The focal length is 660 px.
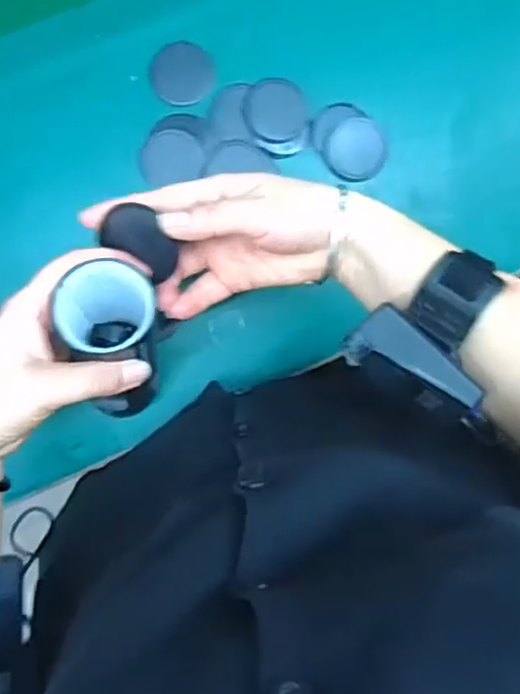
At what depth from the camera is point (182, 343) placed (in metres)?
0.538

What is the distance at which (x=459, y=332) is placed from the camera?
0.357 m

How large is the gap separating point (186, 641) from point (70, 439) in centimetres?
34.0

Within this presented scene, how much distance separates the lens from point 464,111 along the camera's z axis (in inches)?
22.03

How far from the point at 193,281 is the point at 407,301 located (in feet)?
0.414

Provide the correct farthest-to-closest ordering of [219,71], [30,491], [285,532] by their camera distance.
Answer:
[219,71], [30,491], [285,532]

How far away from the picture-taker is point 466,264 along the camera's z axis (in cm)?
36.2

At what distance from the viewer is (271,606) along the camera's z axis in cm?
21.1

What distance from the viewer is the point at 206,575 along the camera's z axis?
0.252 metres

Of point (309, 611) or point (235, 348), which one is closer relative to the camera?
point (309, 611)

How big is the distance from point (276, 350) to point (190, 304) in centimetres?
17.6

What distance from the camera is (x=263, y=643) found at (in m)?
0.199

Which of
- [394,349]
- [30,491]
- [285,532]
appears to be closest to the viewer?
[285,532]

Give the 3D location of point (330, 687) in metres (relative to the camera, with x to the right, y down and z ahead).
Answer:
(0.018, 0.086, 0.181)

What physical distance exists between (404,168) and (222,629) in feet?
1.435

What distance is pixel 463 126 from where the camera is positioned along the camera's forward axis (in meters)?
0.562

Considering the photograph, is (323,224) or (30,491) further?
(30,491)

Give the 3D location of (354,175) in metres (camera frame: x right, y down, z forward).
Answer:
(0.078, -0.144, 0.543)

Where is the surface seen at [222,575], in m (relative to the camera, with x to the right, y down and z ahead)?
(-0.014, 0.082, 0.253)

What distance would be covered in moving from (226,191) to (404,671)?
27.3 cm

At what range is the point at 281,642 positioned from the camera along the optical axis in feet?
0.647

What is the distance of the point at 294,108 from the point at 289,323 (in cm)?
18.0

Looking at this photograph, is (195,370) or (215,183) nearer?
(215,183)
